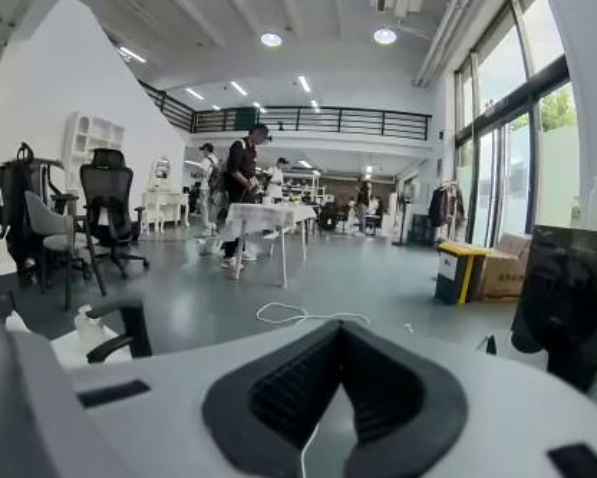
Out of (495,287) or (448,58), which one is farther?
(448,58)

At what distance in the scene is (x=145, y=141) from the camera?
374.1 cm

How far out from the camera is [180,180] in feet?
16.275

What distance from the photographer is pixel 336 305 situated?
5.665 ft

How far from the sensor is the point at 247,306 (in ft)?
5.435

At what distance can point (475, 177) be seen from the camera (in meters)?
2.913

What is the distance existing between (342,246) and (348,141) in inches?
115.78

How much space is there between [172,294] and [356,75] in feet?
21.163

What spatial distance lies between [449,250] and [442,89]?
4641 mm

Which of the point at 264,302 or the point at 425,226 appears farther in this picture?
the point at 425,226

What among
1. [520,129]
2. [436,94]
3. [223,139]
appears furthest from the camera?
[223,139]

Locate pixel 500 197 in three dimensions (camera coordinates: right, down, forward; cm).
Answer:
(289.7, -55.9, 227.8)

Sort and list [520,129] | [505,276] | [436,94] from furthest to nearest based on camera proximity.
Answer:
[436,94], [520,129], [505,276]

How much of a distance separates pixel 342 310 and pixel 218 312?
2.979 feet

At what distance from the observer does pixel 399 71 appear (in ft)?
14.635

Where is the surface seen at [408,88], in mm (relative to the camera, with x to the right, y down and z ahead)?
(2886, -4175, 4632)

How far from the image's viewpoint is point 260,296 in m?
1.839

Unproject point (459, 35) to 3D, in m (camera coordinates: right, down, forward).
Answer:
(2.919, -3.938, 2.370)

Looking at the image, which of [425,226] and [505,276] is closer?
[505,276]

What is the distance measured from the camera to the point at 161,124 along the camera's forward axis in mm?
4051

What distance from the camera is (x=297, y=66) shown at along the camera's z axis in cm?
508.7

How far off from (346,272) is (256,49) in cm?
669.6

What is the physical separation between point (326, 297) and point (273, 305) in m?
0.458
